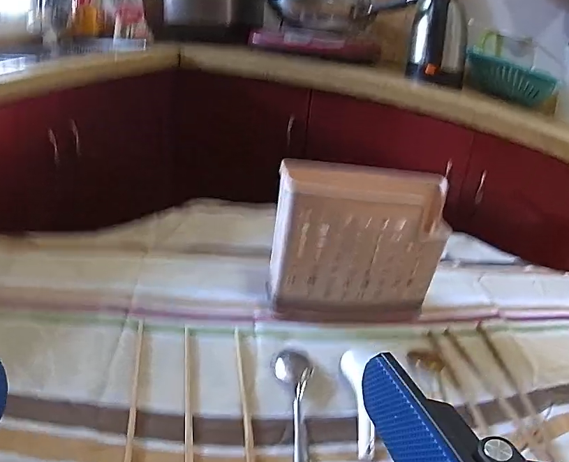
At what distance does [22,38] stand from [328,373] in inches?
49.92

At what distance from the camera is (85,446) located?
0.871 ft

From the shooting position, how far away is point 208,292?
1.494 ft

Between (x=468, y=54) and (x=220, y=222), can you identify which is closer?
(x=220, y=222)

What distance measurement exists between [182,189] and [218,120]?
23.5cm

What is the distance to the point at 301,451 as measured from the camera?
0.981 ft

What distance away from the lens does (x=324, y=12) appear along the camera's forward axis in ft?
3.249

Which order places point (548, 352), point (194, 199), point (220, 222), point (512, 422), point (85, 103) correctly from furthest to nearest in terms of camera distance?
1. point (194, 199)
2. point (85, 103)
3. point (220, 222)
4. point (548, 352)
5. point (512, 422)

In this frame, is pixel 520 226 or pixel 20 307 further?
pixel 520 226

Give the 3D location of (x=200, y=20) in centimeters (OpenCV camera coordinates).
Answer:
(-20.3, -57.0, 104.7)

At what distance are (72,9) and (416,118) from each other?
1028mm

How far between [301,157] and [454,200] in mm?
352

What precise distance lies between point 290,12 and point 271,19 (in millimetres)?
191

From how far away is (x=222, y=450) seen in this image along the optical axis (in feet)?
0.954

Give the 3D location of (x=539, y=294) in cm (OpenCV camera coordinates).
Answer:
(38.7, 8.9, 55.6)

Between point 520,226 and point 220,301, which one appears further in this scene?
point 520,226

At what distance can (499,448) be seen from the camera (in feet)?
0.242

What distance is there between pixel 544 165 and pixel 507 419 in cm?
57.9

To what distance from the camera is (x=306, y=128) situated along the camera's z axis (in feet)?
3.049

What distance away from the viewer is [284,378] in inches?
14.41

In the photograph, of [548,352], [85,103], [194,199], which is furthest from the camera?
[194,199]

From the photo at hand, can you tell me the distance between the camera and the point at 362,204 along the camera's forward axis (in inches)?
15.20

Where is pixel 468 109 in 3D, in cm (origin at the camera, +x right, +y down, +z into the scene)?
(36.5, -22.8, 75.9)
